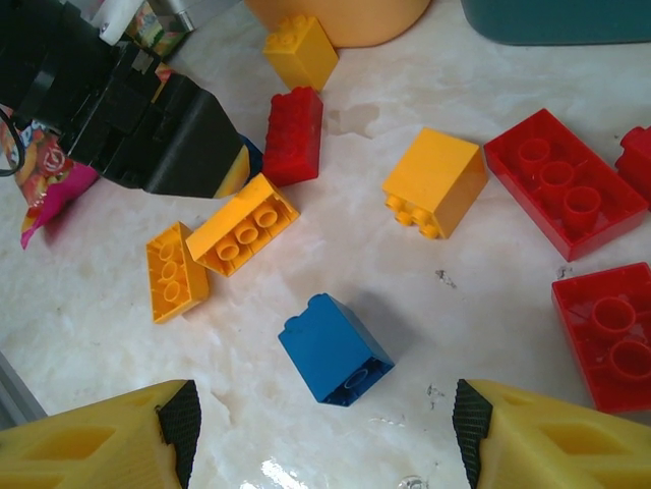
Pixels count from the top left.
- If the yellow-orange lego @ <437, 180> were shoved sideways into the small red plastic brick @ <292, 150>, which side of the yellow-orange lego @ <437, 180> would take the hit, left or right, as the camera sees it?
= left
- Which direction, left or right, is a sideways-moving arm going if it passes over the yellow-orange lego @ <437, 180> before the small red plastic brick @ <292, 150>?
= left
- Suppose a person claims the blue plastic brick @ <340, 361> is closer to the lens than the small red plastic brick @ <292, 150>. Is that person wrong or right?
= right
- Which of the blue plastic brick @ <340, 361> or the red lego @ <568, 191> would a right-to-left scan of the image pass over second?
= the blue plastic brick
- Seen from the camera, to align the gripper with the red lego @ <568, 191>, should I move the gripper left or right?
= right
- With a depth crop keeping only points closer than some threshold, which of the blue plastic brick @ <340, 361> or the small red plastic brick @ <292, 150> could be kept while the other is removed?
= the blue plastic brick
